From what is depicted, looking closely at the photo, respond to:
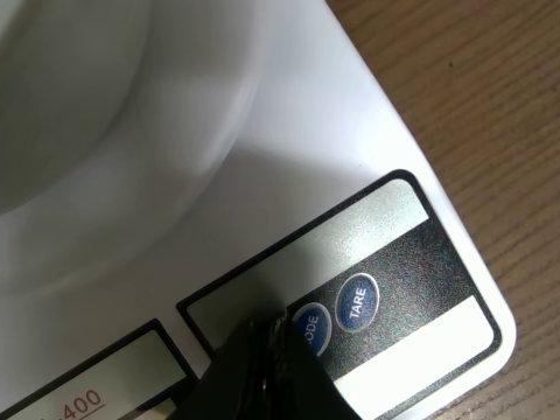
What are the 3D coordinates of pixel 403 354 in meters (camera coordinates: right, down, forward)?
(0.032, 0.038, 0.100)

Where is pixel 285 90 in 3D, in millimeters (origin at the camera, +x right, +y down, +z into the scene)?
(1, -30, 95)

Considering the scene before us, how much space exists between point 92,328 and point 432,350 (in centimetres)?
8.8

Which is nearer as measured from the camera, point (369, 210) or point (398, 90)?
point (369, 210)

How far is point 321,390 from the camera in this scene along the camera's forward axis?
0.063 metres

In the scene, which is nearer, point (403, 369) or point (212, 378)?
point (212, 378)

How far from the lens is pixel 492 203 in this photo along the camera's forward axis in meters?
0.118

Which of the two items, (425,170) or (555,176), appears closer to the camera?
(425,170)

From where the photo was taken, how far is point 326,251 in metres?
0.096

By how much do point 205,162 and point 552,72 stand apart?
0.366 feet

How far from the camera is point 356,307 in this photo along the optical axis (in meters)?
0.098

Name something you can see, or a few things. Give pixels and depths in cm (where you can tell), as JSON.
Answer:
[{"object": "TARE button", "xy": [357, 301], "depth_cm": 9.8}, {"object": "MODE button", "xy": [312, 329]}, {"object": "bowl", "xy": [33, 105]}]

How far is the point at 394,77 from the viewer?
0.391ft

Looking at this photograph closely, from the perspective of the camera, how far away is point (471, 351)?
10.1 centimetres

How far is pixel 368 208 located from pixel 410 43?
0.196 feet

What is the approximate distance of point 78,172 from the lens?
0.306 ft

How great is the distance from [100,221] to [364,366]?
0.076m

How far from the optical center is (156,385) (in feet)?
0.312
